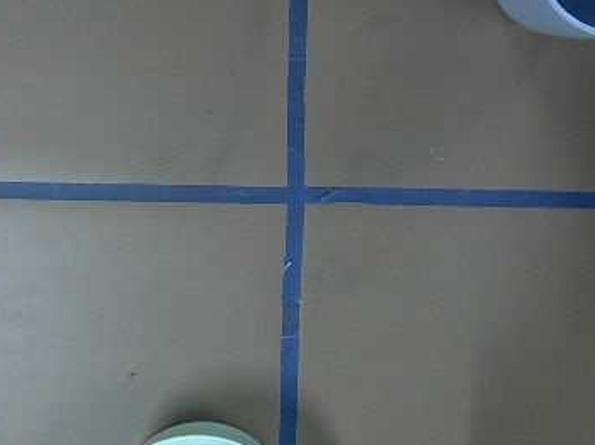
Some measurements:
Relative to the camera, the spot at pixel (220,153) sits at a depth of 443 mm.
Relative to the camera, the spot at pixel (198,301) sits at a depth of 458 mm.
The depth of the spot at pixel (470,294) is 464 mm.
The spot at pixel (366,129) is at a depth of 445 mm.
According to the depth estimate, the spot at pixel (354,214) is 453 mm from the camera.
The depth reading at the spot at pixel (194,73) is 435 mm.
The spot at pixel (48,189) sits 443 mm from the camera.
